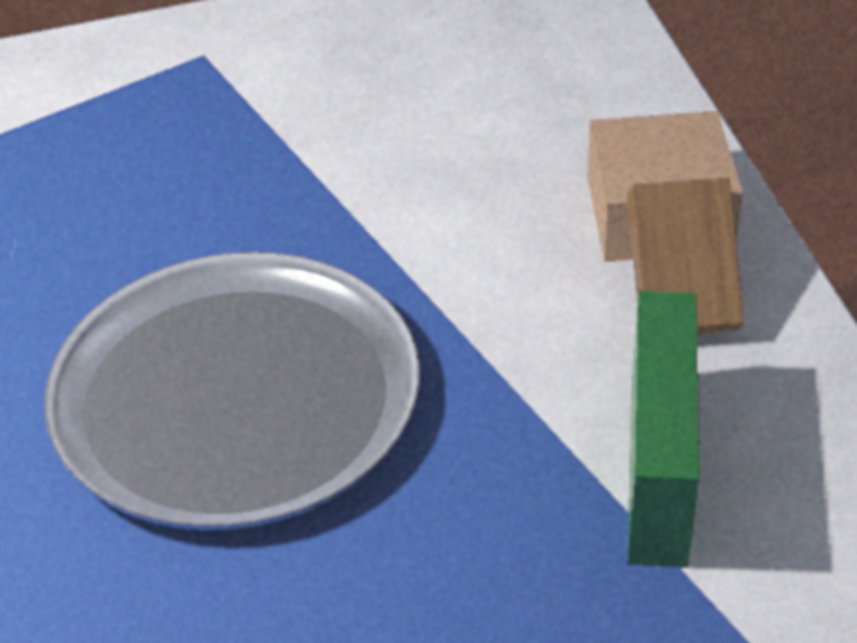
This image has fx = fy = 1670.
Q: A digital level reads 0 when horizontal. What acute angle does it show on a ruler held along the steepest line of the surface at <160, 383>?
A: 0 deg
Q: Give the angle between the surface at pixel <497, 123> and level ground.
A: 0 deg
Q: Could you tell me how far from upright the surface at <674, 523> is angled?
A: 0 deg
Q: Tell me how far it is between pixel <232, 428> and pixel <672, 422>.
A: 21.2 cm
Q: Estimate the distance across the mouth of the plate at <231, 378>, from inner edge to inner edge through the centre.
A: 17.7 cm
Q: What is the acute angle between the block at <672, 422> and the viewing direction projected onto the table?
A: 8 deg
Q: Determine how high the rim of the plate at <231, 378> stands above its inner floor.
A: 1.2 cm
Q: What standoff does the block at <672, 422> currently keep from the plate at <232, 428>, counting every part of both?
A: 9.9 cm
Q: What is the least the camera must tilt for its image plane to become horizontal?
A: 46 deg
